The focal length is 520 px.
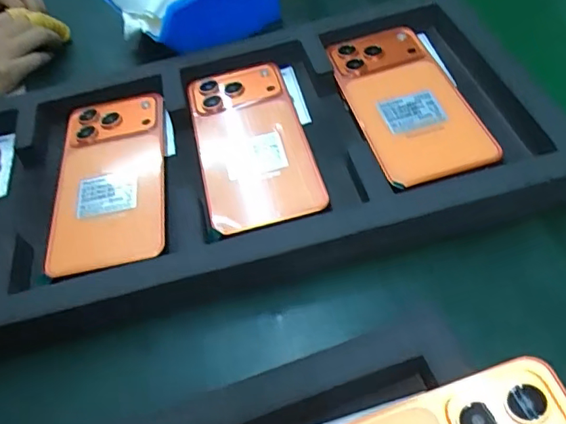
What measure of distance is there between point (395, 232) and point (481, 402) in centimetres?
11.1

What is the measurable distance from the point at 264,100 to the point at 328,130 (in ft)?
0.186

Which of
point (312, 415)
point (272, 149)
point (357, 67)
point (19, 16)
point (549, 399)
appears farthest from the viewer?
point (19, 16)

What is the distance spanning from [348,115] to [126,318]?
0.682 ft

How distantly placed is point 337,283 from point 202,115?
0.171 meters

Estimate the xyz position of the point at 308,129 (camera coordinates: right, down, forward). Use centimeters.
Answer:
(1.9, -6.2, 39.3)

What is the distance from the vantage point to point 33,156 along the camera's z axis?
38.3cm

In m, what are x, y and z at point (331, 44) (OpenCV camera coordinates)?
(0.040, -0.138, 0.431)

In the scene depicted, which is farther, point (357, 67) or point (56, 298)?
point (357, 67)

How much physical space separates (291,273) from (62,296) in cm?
13.2

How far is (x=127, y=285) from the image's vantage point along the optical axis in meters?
0.297

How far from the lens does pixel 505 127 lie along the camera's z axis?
1.567 ft

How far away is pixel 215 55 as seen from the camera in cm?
43.0

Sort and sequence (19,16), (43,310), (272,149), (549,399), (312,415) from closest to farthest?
(549,399)
(312,415)
(43,310)
(272,149)
(19,16)

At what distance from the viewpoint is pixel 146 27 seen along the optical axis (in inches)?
17.12

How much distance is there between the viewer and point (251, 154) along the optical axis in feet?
1.213

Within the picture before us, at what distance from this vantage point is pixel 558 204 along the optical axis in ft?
1.035

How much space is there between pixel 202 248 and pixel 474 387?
0.160 metres

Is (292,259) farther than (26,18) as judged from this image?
No

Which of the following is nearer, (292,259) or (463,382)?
(463,382)

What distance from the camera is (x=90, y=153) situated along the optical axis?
1.264 feet

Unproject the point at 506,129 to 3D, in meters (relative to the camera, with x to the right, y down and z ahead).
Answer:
(0.205, -0.076, 0.479)

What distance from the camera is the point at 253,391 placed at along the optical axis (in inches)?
9.66
